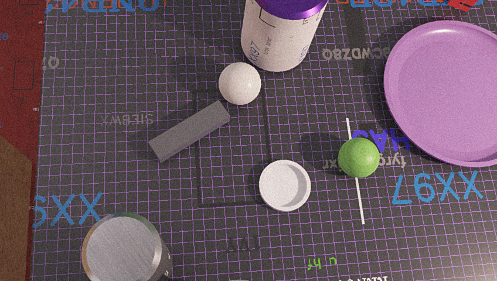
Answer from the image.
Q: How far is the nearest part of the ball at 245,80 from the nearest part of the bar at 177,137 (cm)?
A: 0.6 centimetres
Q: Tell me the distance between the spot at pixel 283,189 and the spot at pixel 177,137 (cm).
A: 11.6 centimetres
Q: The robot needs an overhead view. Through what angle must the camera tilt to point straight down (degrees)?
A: 19 deg
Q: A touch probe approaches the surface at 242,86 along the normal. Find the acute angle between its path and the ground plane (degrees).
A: 56 deg
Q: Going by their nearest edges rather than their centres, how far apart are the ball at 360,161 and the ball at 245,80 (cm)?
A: 9.9 centimetres
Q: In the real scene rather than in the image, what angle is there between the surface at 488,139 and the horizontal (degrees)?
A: 0 deg
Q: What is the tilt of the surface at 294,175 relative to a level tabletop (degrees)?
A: 0 deg
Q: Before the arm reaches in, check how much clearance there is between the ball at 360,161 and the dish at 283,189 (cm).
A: 3.3 centimetres
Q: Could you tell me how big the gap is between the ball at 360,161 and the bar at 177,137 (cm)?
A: 11.4 centimetres
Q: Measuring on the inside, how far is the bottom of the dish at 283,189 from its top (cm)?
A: 0.6 centimetres
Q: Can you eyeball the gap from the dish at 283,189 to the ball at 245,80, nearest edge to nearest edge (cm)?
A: 6.5 centimetres
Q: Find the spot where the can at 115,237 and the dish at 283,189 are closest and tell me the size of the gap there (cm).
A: 10.1 centimetres
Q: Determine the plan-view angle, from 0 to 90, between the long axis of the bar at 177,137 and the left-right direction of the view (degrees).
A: 35 deg
